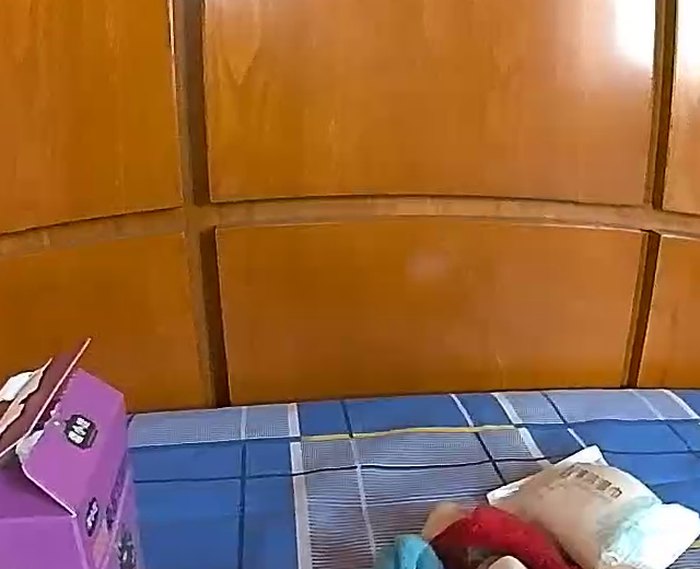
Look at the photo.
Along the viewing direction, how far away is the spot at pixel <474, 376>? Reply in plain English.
59.1 cm or so.
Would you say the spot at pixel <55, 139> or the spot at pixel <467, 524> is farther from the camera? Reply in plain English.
the spot at pixel <55, 139>
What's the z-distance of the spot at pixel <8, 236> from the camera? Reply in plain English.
50.5 cm or so.
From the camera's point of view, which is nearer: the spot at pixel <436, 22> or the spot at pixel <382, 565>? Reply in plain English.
The spot at pixel <382, 565> sits closer.
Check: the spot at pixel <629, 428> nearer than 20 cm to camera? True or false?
False
